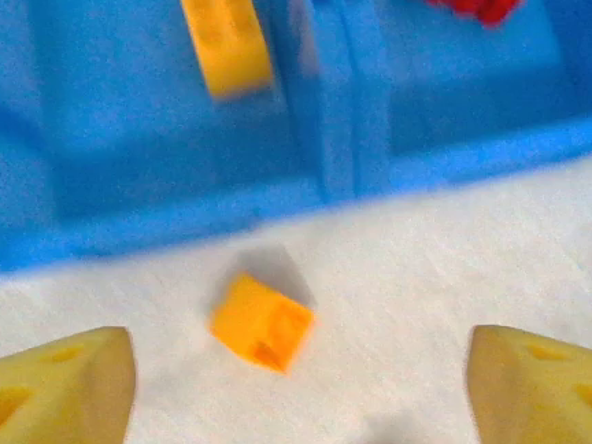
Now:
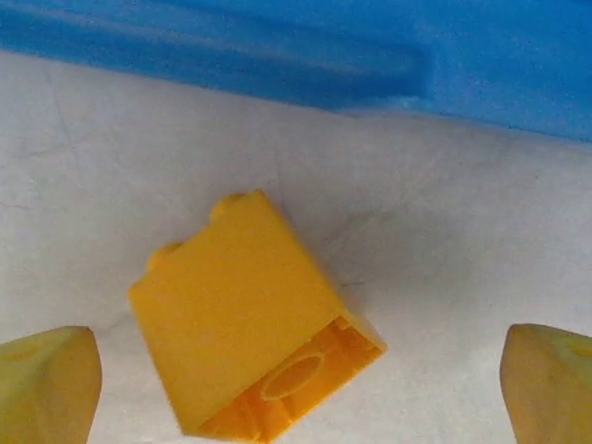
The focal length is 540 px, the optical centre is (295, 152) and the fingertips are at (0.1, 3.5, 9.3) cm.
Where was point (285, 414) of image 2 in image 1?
[284, 355]
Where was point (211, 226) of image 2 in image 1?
[234, 288]
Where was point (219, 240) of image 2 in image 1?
[237, 292]
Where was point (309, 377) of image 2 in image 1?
[285, 333]
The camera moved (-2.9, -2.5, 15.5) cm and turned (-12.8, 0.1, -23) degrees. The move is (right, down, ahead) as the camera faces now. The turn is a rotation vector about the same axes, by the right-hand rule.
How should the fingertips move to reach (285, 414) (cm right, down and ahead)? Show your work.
Same point in image 1: (284, 355)
Lens distortion: small
Corrected for the turn = (284, 355) rotated by (12.8, -0.1, 23) degrees = (233, 210)
Shift in y = 210 - 414 = -204 px
Pixels from centre = 210 - 152 = 58 px
Depth = (focal length * move down - pixels from centre * move ahead) / shift = (540 * (-2.5) - 58 * 15.5) / (-204) = (-1350 - 899) / (-204) = -2249 / (-204) = 11.0 cm
Right of the camera = (x - centre x) * depth / focal length = (285 - 295) * 11.0 / 540 = -0.2 cm
Down from the camera = (y - centre y) * depth / focal length = (414 - 152) * 11.0 / 540 = 5.3 cm
Offset = (right, down, depth) - fingertips = (-0.2, 5.3, 11.0) - (0.1, 3.5, 9.3) = (-0.3, 1.8, 1.7) cm
Would closing now pinch that exact spot? no
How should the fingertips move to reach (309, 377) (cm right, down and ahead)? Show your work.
Same point in image 1: (285, 333)
Lens distortion: small
Corrected for the turn = (285, 333) rotated by (12.8, -0.1, 23) degrees = (241, 192)
Shift in y = 192 - 377 = -185 px
Pixels from centre = 192 - 152 = 40 px
Depth = (focal length * move down - pixels from centre * move ahead) / shift = (540 * (-2.5) - 40 * 15.5) / (-185) = (-1350 - 620) / (-185) = -1970 / (-185) = 10.6 cm
Right of the camera = (x - centre x) * depth / focal length = (309 - 295) * 10.6 / 540 = 0.3 cm
Down from the camera = (y - centre y) * depth / focal length = (377 - 152) * 10.6 / 540 = 4.4 cm
Offset = (right, down, depth) - fingertips = (0.3, 4.4, 10.6) - (0.1, 3.5, 9.3) = (0.2, 0.9, 1.3) cm
Would closing now pinch that exact spot? maybe
